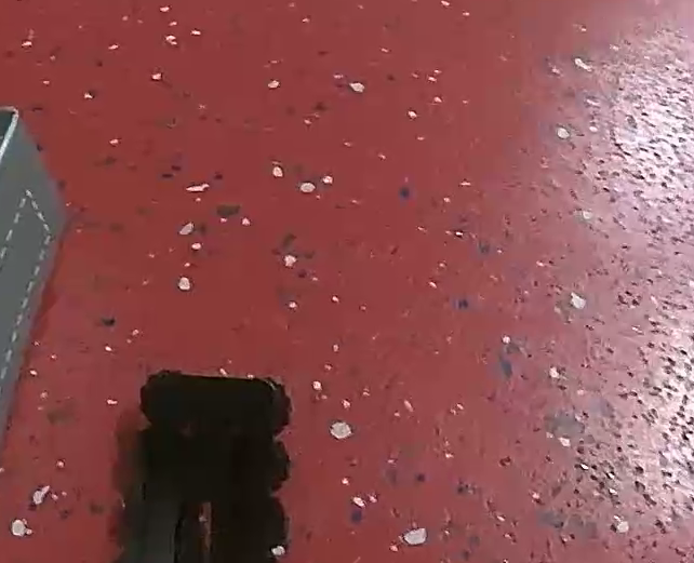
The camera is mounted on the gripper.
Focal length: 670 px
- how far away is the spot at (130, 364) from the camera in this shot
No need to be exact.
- 127 mm
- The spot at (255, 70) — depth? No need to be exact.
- 172 mm
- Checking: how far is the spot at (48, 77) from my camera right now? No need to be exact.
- 172 mm
